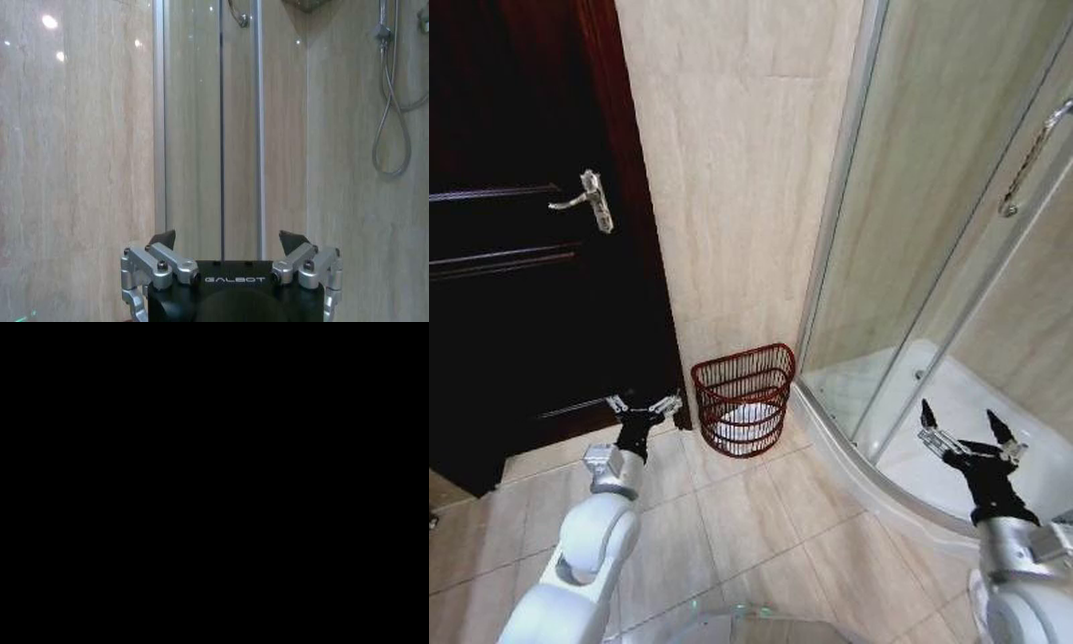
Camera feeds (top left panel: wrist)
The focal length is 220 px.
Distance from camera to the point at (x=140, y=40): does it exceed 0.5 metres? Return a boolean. True
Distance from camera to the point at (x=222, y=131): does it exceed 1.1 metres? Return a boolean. False
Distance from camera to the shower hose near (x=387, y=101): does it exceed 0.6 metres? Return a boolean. True
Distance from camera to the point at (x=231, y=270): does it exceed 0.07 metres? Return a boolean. True
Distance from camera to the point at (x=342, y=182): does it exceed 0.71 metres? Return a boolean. True
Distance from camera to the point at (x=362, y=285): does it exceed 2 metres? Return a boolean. False
